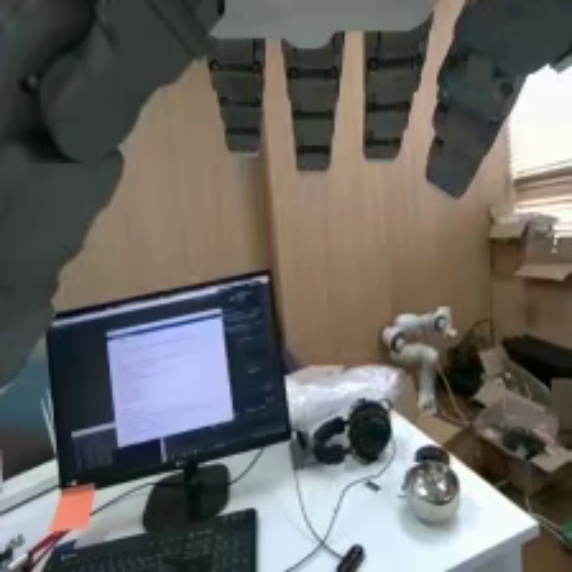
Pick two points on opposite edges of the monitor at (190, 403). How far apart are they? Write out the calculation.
Physical size ~ 54.4 cm
Opposite edges: (55, 421), (285, 392)
Size in pixels = sqrt((285 - 55)**2 + (421 - 392)**2) = 232 px
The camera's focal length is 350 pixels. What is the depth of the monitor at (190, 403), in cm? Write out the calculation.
Distance from the camera = focal length * physical size / size in pixels = 350 * 54.4 / 232 = 82.1 cm
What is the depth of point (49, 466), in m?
1.07
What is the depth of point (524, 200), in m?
3.12
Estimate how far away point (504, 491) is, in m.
1.90
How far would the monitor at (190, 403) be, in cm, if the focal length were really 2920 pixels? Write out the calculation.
Distance from the camera = focal length * physical size / size in pixels = 2920 * 54.4 / 232 = 684.7 cm
